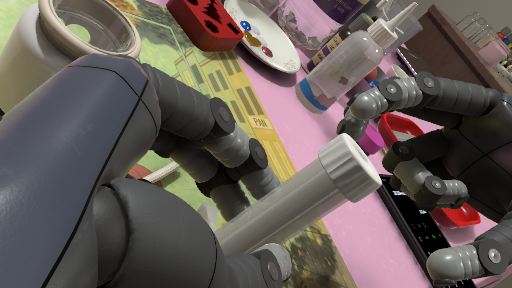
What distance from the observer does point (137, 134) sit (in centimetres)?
11.8

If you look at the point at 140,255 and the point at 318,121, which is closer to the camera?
the point at 140,255

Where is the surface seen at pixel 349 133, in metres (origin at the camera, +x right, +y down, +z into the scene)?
(0.051, -0.006, 0.246)

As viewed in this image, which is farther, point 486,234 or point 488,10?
point 488,10

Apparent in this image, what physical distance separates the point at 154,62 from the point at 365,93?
0.18 m

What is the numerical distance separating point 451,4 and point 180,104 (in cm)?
230.5

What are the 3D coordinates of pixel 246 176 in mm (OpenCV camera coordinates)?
(-4, 14, 191)

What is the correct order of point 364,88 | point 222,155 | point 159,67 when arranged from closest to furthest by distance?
point 222,155
point 159,67
point 364,88

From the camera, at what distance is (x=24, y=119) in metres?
0.10

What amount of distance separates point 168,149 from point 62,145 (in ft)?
0.31

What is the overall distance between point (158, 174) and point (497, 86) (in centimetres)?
108.4

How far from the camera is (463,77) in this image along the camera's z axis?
1.18m

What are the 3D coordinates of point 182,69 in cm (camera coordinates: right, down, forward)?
(-6.0, -6.1, 37.0)

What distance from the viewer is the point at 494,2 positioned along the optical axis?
202.5 cm

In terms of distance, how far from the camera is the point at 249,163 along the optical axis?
18.6 centimetres

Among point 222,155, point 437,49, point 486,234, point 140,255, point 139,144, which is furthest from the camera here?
point 437,49

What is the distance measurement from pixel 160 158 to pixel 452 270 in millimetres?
178

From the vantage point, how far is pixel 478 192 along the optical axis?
0.29 meters

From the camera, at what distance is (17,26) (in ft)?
0.69

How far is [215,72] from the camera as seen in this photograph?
0.40m

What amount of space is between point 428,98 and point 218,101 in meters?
0.13

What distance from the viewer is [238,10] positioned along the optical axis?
1.667ft
